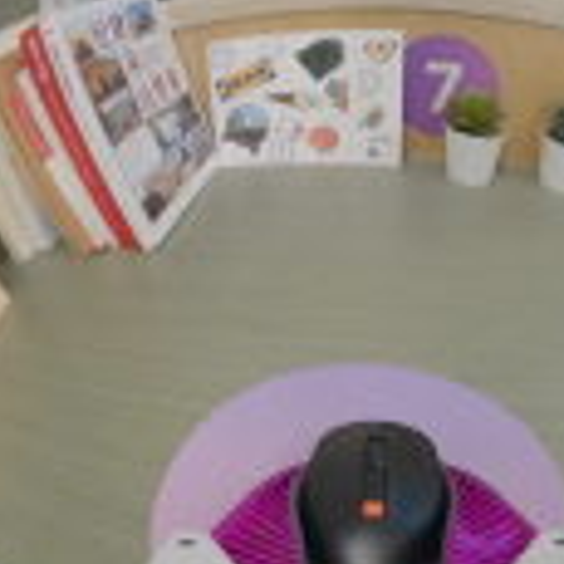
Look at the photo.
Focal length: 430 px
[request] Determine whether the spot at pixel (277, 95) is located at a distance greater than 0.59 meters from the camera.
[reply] no
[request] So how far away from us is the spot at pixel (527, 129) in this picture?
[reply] 39.7 centimeters
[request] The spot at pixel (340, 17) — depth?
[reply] 37.6 centimeters
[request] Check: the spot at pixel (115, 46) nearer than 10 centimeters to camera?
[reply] no
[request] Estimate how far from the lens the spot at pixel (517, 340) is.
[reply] 26.0 centimeters
